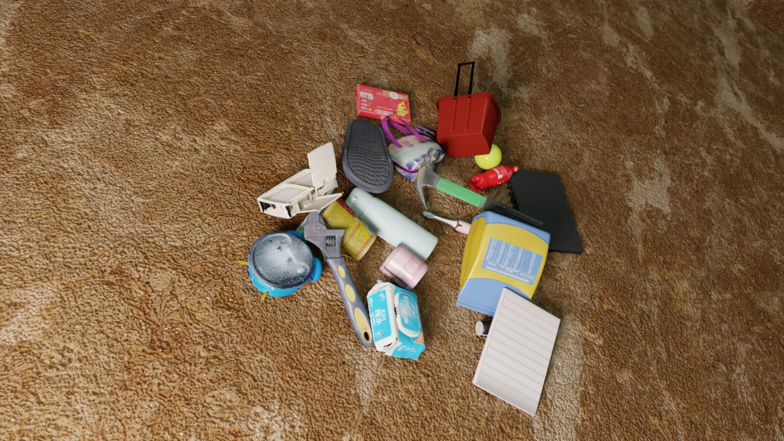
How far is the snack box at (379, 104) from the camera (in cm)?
137.7
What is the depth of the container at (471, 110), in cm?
136.3
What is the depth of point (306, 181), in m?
1.026
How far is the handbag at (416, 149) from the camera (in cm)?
131.6
